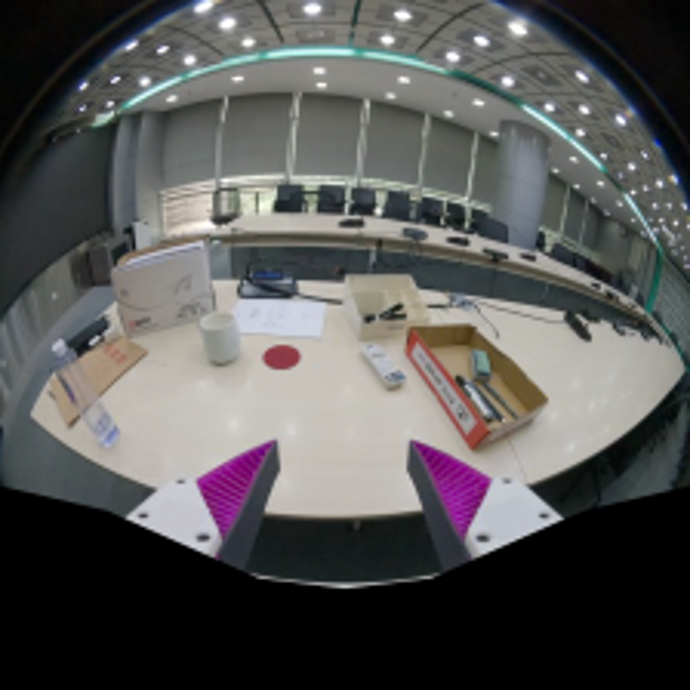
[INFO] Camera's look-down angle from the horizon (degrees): 35 deg
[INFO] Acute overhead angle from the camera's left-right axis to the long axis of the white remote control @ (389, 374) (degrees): 65 deg
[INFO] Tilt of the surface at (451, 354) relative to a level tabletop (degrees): 2 deg
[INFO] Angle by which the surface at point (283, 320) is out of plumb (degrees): 89 deg
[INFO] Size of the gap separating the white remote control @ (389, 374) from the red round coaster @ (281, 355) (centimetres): 14.7 centimeters
